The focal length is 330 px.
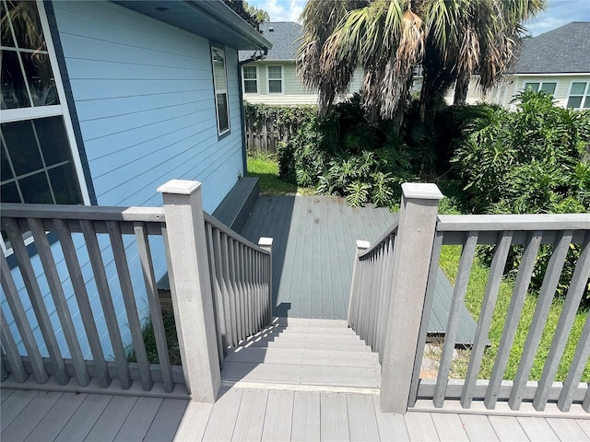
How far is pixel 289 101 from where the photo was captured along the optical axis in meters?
14.8

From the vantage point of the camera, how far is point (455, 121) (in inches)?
306

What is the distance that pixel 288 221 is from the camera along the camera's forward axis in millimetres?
6281

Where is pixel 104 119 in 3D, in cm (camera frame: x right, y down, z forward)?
(-160, -86, 279)

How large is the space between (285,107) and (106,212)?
9554 millimetres

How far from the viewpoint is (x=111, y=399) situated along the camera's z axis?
170 cm

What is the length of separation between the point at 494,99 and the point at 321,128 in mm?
13593

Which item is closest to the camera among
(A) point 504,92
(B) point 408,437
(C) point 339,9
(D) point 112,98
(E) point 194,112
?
(B) point 408,437

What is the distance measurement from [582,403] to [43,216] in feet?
8.82

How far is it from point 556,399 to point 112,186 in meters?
3.39

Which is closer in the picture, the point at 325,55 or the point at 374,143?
the point at 325,55

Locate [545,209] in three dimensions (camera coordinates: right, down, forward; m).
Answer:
(3.01, -0.14, 3.99)

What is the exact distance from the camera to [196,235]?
140cm

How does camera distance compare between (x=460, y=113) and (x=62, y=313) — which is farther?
(x=460, y=113)

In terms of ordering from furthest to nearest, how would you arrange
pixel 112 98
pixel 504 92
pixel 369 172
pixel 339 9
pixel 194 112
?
pixel 504 92
pixel 369 172
pixel 339 9
pixel 194 112
pixel 112 98

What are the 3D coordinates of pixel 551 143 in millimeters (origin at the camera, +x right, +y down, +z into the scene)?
(3466, -1052, 4477)

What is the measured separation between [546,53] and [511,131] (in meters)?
15.1

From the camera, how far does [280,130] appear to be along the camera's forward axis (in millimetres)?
10453

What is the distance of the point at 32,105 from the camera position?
2117 millimetres

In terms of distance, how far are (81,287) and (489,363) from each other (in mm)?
3153

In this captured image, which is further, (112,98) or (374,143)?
(374,143)

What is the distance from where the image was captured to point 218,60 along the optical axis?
6277 mm

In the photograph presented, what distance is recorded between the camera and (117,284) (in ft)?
9.80
